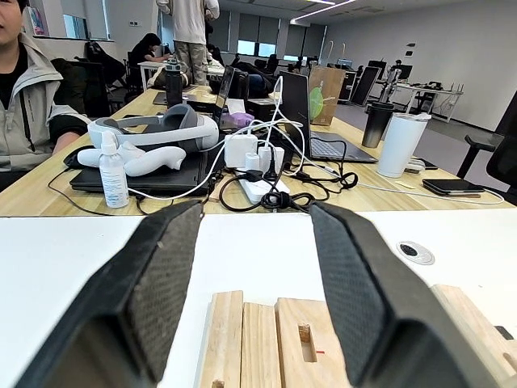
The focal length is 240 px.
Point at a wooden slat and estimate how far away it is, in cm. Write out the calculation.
Position in the image: (259, 361)
Endpoints: (242, 345), (277, 345)
Size in the image = 277 - 242 = 35 px
Real size ~ 3.3 cm
Distance from the camera = focal length * real size / size in the image = 240 * 3.3 / 35 = 22.6 cm
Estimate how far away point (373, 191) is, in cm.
63.6
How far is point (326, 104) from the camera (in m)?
1.259
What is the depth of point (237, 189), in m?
0.560
